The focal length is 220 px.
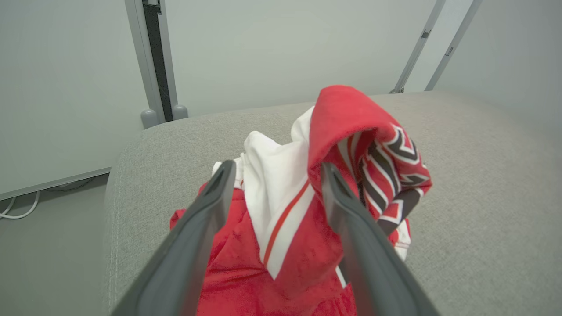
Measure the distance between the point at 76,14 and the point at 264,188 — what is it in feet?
1.77

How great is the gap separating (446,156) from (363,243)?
0.37m

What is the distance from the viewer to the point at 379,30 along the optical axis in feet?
2.65

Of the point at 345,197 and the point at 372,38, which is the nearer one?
the point at 345,197

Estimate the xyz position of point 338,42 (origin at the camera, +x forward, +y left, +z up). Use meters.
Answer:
(0.752, -0.210, 0.402)

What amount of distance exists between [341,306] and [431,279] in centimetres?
12.0

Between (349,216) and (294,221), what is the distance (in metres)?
0.05

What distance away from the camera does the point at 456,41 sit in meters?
0.85

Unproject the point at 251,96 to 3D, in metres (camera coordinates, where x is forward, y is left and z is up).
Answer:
(0.724, 0.093, 0.199)

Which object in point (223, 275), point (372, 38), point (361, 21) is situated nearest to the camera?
point (223, 275)

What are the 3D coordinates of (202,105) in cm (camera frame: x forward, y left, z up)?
(65.6, 23.5, 15.4)

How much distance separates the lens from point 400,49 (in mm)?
942

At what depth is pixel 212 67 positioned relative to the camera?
1.960 feet

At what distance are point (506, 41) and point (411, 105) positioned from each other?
1.861 ft

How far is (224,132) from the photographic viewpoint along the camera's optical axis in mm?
338

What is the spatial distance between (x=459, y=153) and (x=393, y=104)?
0.21 m

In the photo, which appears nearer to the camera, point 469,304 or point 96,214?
point 469,304

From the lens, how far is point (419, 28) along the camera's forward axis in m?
0.91

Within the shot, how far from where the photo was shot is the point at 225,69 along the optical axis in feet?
2.03

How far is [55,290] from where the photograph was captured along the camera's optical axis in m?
0.43

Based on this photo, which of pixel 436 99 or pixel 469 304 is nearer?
pixel 469 304

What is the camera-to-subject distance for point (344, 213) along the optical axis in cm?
7.7

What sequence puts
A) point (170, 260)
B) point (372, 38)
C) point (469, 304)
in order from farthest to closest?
point (372, 38), point (469, 304), point (170, 260)
